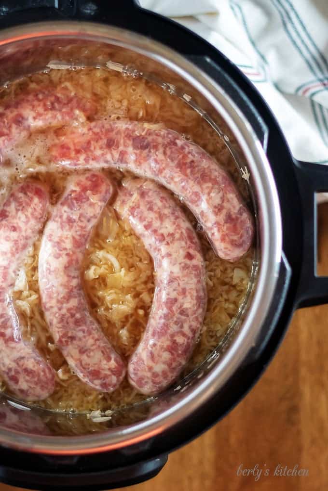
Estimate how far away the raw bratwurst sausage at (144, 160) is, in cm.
58.2
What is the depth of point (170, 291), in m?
0.586
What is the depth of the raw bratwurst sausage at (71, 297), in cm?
59.2
